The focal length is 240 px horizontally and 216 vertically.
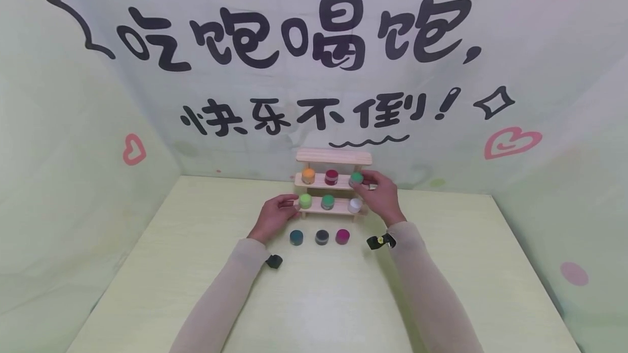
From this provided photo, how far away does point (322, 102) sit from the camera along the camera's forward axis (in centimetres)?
51.2

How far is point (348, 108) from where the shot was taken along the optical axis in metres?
0.52

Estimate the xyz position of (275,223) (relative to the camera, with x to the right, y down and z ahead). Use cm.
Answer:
(-8.9, 12.1, 54.4)

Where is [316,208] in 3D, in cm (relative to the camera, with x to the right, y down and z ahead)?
(0.7, 9.4, 62.3)

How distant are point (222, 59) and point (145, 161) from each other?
34.3 cm

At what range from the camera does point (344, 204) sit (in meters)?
0.63

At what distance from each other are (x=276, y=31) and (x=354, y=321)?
2.030ft

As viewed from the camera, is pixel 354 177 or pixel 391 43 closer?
pixel 391 43

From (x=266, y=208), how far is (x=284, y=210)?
0.04 m

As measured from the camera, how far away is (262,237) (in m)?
0.53

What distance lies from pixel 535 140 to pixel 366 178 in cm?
39.4

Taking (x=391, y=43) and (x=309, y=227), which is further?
(x=309, y=227)

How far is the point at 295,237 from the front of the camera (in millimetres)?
591

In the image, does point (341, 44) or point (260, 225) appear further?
point (260, 225)

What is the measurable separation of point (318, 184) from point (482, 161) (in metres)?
0.42

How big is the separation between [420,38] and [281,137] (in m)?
0.37

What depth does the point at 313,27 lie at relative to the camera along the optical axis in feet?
1.28

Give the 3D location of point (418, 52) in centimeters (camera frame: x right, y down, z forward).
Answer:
(18.1, -23.7, 40.3)

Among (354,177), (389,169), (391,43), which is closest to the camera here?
(391,43)

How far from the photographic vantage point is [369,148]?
61.8 cm

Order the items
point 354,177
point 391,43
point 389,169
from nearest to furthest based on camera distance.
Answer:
1. point 391,43
2. point 354,177
3. point 389,169

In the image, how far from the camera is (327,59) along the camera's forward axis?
431 mm

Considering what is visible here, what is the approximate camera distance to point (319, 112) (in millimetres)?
537
